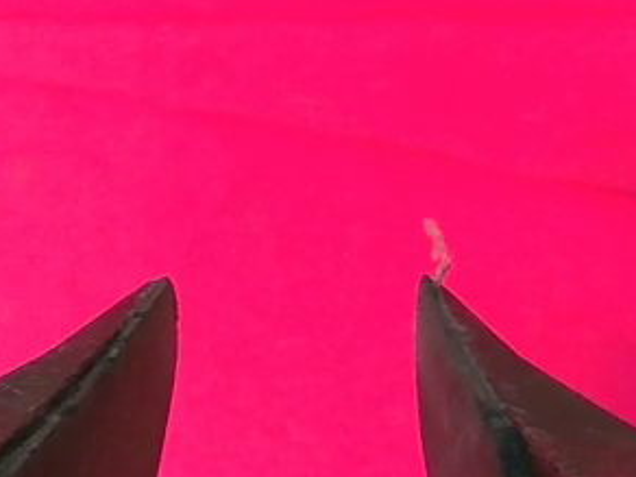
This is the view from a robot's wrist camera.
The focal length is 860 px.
Q1. distance camera the point at column 410, row 264
Measure in cm. A rough figure will do.
A1. 24

Q2. What is the depth value of the point at column 421, row 334? Measure in cm. A rough figure will do.
A2. 14

Q3. What's the spatial distance between the point at column 216, row 214 and the point at column 421, row 334? Measure in cm. A rough figure will do.
A3. 14

Q4. Which is closer to where the photo was taken from, the point at column 323, row 138 or the point at column 46, row 101?
A4. point at column 323, row 138

Q5. How much distance separates the camera from the point at column 203, row 279? Measure in cm. A rough figure will do.
A5. 27

Q6. How far is the point at column 410, row 264 away from the point at column 323, row 138? Measure in cm. A rough figure will do.
A6. 4

Q7. Where along the depth axis is the point at column 216, row 214, counting from the camera? Measure in cm. A rough figure will do.
A7. 27

